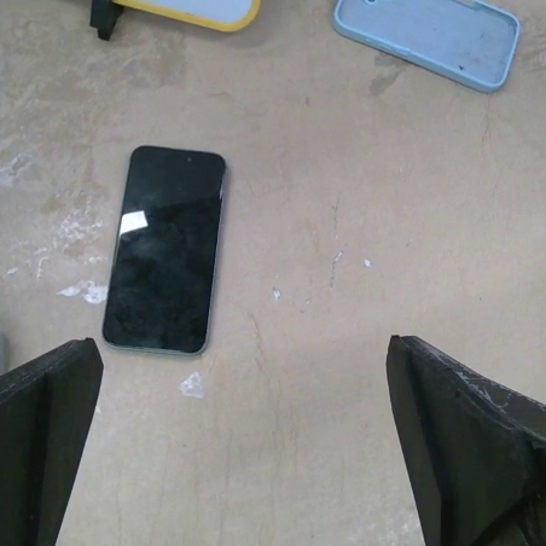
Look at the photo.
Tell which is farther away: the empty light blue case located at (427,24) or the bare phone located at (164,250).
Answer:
The empty light blue case
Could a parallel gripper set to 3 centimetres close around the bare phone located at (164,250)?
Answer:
No
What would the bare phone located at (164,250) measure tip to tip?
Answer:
Roughly 144 millimetres
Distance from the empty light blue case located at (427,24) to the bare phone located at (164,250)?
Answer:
Roughly 289 millimetres
